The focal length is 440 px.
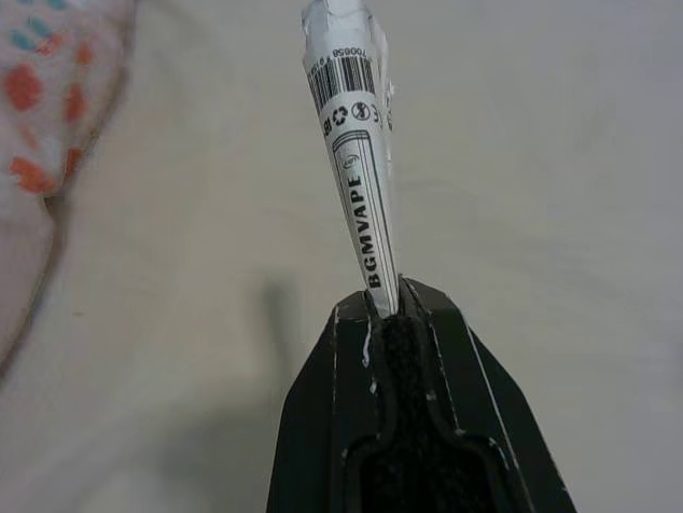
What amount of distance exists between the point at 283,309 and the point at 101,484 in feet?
0.466

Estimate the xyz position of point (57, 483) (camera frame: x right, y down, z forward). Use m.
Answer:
(-0.159, 0.127, 0.245)

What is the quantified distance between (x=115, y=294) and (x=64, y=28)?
0.220 meters

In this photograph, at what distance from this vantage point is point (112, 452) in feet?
0.833

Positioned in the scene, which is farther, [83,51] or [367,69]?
[83,51]

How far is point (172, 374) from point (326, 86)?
0.243 meters

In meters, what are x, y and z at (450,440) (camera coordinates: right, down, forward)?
(0.015, 0.025, 0.060)

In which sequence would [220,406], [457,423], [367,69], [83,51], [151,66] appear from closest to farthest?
1. [457,423]
2. [367,69]
3. [220,406]
4. [83,51]
5. [151,66]

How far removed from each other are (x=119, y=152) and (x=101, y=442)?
245 mm

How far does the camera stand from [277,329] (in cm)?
29.2

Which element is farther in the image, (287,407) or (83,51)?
(83,51)

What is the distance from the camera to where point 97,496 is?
0.793ft

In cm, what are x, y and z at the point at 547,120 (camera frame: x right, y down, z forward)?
(18.6, -12.3, 39.4)

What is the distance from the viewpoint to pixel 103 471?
248mm

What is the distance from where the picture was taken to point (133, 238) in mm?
335

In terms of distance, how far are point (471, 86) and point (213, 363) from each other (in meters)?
0.341

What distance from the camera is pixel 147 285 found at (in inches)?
12.30

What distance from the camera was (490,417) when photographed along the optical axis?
6.2 cm

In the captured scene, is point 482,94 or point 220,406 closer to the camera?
point 220,406

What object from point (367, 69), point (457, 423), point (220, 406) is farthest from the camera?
point (220, 406)

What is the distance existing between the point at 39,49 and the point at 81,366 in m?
0.235

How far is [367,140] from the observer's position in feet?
0.282

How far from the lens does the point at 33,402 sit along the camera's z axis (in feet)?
0.882
